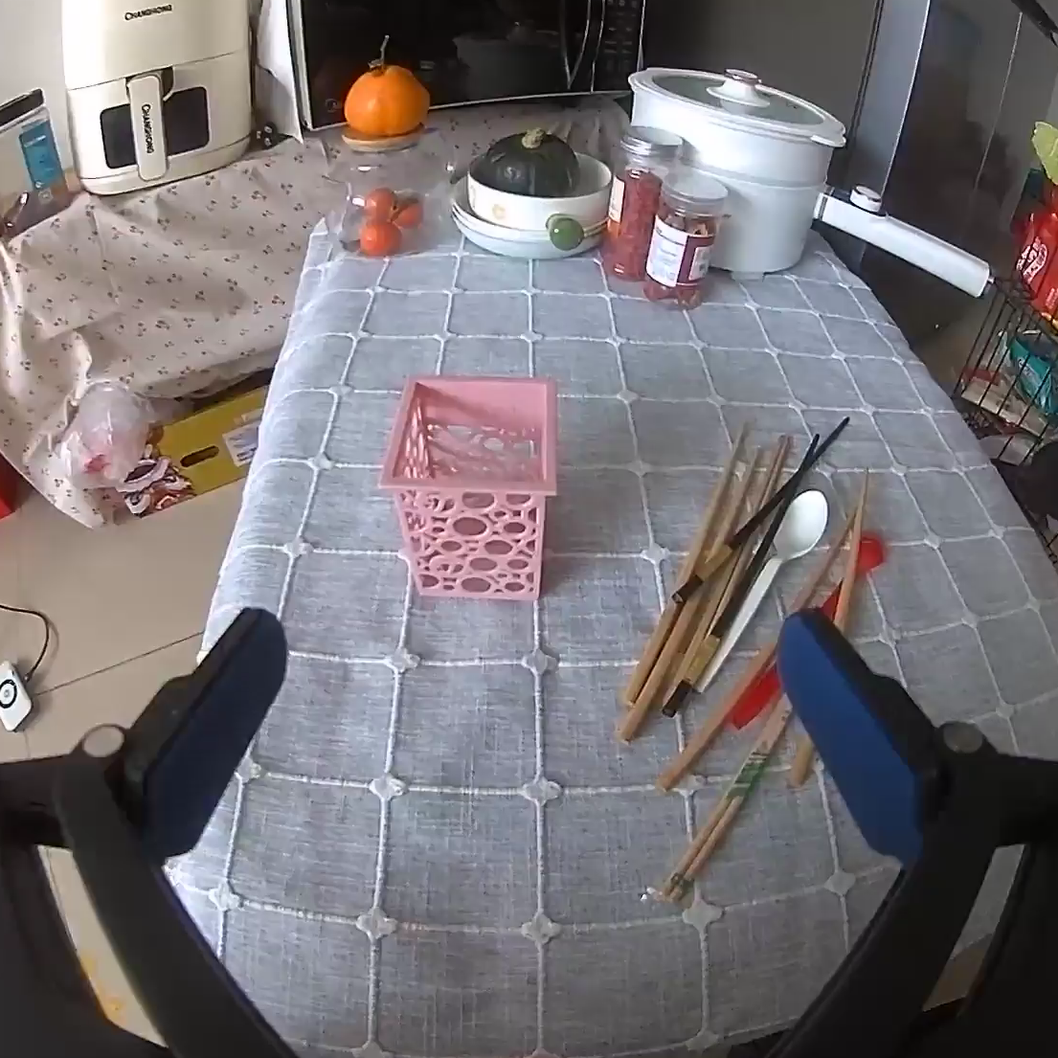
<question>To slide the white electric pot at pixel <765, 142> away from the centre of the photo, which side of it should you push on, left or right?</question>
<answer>left</answer>
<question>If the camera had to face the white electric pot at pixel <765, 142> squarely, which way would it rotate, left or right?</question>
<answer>right</answer>
